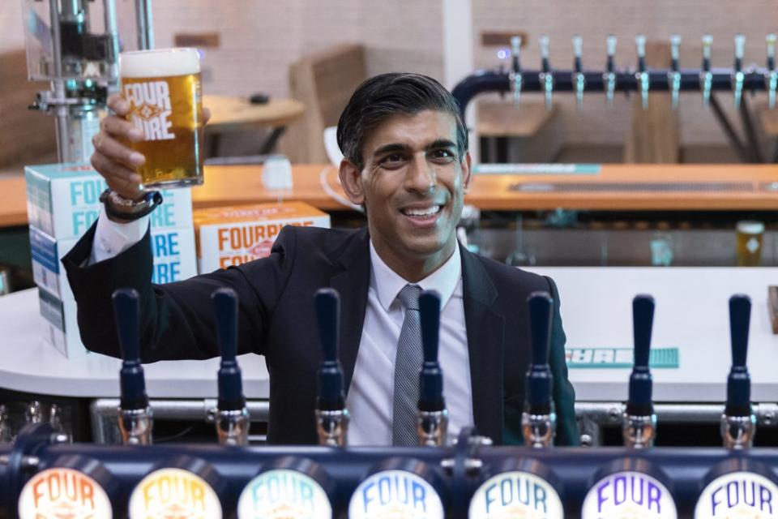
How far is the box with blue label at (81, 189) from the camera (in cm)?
383.9
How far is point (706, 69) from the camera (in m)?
5.706
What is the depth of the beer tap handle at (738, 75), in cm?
565.6
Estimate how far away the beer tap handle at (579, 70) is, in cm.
580.1
